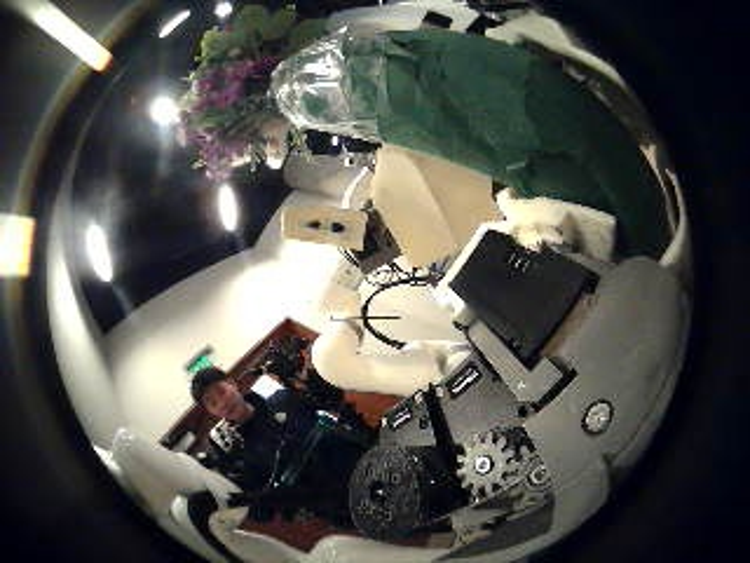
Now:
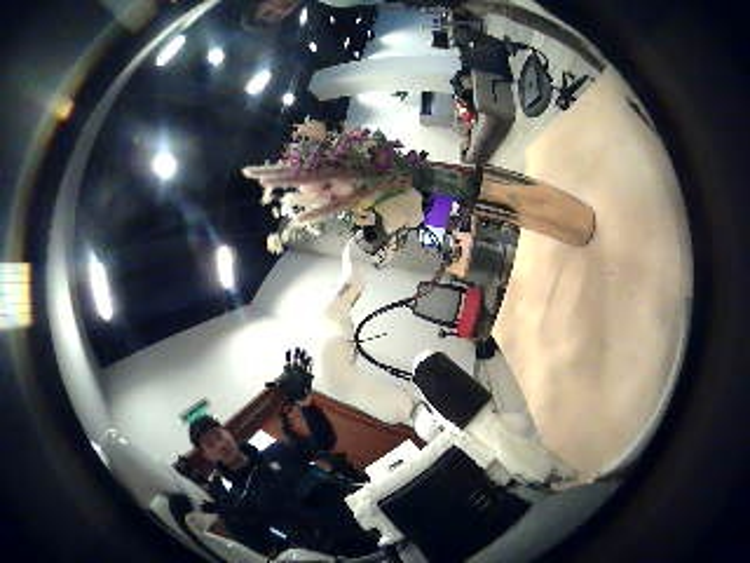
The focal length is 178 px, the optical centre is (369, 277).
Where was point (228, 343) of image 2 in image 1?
[230, 287]
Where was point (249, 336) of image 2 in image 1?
[252, 279]
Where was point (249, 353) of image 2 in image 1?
[252, 296]
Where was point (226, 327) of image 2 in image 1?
[227, 270]
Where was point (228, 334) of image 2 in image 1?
[230, 277]
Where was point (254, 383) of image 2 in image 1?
[257, 327]
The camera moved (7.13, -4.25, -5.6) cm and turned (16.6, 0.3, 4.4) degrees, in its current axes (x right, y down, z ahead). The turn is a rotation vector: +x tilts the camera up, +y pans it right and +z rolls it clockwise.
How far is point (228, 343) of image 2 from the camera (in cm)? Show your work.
Same point in image 1: (230, 287)
Lens distortion: too large to triangulate
Depth ≈ 185.5 cm
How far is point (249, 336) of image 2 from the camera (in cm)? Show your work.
Same point in image 1: (252, 279)
Lens distortion: too large to triangulate
Depth ≈ 203.8 cm
